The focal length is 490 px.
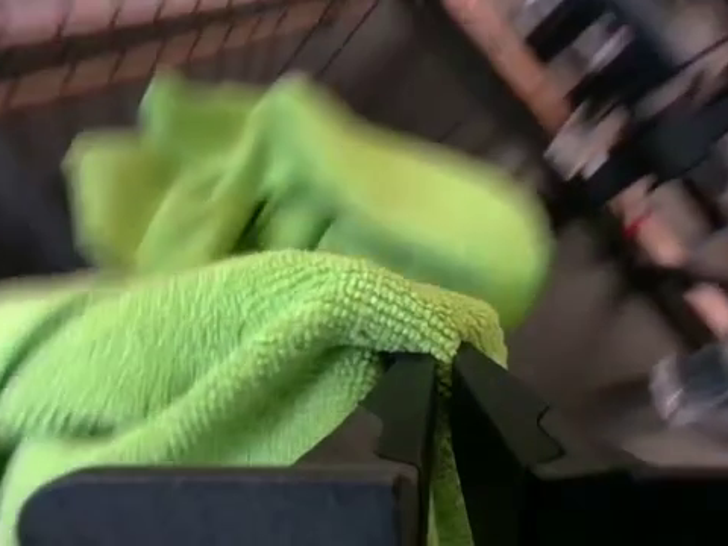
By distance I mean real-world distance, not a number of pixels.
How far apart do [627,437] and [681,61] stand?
0.660 meters

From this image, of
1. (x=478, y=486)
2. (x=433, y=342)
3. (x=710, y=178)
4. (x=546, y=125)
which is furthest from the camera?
(x=710, y=178)

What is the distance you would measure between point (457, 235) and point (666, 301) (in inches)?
22.97

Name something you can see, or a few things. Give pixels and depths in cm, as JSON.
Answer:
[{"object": "green towel", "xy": [367, 328], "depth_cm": 9.6}]

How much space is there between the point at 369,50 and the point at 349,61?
0.040m

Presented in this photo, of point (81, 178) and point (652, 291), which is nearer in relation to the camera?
point (81, 178)

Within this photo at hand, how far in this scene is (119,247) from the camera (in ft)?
0.827

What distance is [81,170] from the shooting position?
26.8 centimetres

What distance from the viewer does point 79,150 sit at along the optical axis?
0.274 m

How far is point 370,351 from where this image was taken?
0.321 feet

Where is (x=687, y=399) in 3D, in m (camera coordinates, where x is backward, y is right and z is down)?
(-0.534, 0.371, 0.145)

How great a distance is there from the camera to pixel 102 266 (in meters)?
0.254

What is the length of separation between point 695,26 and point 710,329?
643 millimetres

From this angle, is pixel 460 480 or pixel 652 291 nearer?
pixel 460 480

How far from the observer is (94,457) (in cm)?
9.7

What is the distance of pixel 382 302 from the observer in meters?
0.097

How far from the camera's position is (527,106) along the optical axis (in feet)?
2.180

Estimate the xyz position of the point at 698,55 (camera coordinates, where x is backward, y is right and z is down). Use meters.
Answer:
(-0.816, 0.584, -0.381)
